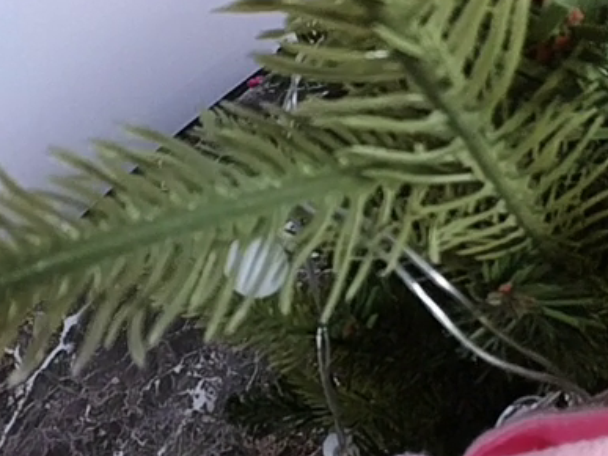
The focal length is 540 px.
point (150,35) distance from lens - 0.530m
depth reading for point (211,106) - 0.648m
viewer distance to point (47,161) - 0.514m
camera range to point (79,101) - 0.509m
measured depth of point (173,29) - 0.548m
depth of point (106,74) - 0.517m
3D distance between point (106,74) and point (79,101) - 0.039m
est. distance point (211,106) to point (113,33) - 0.175m
